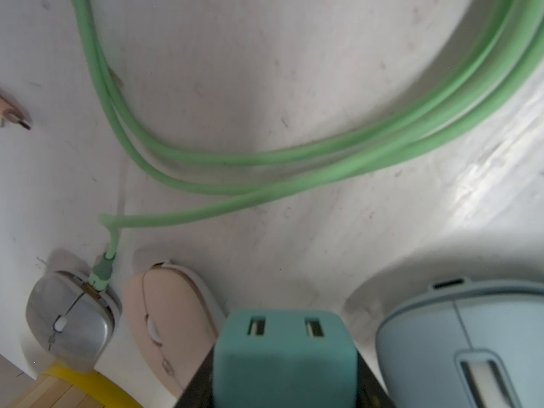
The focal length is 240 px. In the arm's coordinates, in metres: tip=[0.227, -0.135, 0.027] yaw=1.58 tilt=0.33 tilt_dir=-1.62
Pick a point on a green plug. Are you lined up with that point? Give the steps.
Green plug: pixel (102, 271)
Where the gripper would land: (296, 312)
Offset right in the picture ~ -0.116 m
Offset up in the picture ~ -0.004 m
Picture right, in the arm's axes = (cos(yaw), sin(yaw)) = (cos(1.58), sin(1.58)) = (-0.009, 1.000)
Picture up, in the arm's axes = (-sin(yaw), cos(yaw)) = (-1.000, -0.009)
Move = offset right * picture right + offset up * picture up = -0.116 * (-0.009, 1.000) + (-0.004) * (-1.000, -0.009) = (0.005, -0.116) m
Goal = tip + move = (0.227, -0.135) + (0.005, -0.116) = (0.232, -0.251) m
Length of the move = sqrt(0.005**2 + (-0.116)**2) = 0.116 m
Lined up (within 0.02 m)? 0.116 >= 0.02, so no
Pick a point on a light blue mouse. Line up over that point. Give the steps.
Light blue mouse: pixel (501, 358)
Where the gripper would land: (296, 312)
Offset right in the picture ~ 0.060 m
Offset up in the picture ~ 0.028 m (measured parallel to the ground, though from here the point appears below the landing spot)
Picture right, in the arm's axes = (cos(yaw), sin(yaw)) = (cos(1.58), sin(1.58)) = (-0.009, 1.000)
Picture up, in the arm's axes = (-sin(yaw), cos(yaw)) = (-1.000, -0.009)
Move = offset right * picture right + offset up * picture up = 0.060 * (-0.009, 1.000) + 0.028 * (-1.000, -0.009) = (-0.029, 0.060) m
Goal = tip + move = (0.227, -0.135) + (-0.029, 0.060) = (0.198, -0.075) m
Length of the move = sqrt((-0.029)**2 + 0.060**2) = 0.067 m
Already lined up (within 0.02 m)? 0.067 >= 0.02, so no
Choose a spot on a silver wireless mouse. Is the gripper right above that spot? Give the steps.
Silver wireless mouse: pixel (68, 320)
Where the gripper would land: (296, 312)
Offset right in the picture ~ -0.139 m
Offset up in the picture ~ -0.034 m
Picture right, in the arm's axes = (cos(yaw), sin(yaw)) = (cos(1.58), sin(1.58)) = (-0.009, 1.000)
Picture up, in the arm's axes = (-sin(yaw), cos(yaw)) = (-1.000, -0.009)
Move = offset right * picture right + offset up * picture up = -0.139 * (-0.009, 1.000) + (-0.034) * (-1.000, -0.009) = (0.035, -0.139) m
Goal = tip + move = (0.227, -0.135) + (0.035, -0.139) = (0.262, -0.274) m
Length of the move = sqrt(0.035**2 + (-0.139)**2) = 0.143 m
Lined up (within 0.02 m)? 0.143 >= 0.02, so no
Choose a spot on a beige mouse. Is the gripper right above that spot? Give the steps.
Beige mouse: pixel (170, 328)
Where the gripper would land: (296, 312)
Offset right in the picture ~ -0.055 m
Offset up in the picture ~ -0.007 m
Picture right, in the arm's axes = (cos(yaw), sin(yaw)) = (cos(1.58), sin(1.58)) = (-0.009, 1.000)
Picture up, in the arm's axes = (-sin(yaw), cos(yaw)) = (-1.000, -0.009)
Move = offset right * picture right + offset up * picture up = -0.055 * (-0.009, 1.000) + (-0.007) * (-1.000, -0.009) = (0.007, -0.055) m
Goal = tip + move = (0.227, -0.135) + (0.007, -0.055) = (0.234, -0.190) m
Length of the move = sqrt(0.007**2 + (-0.055)**2) = 0.055 m
Lined up (within 0.02 m)? 0.055 >= 0.02, so no
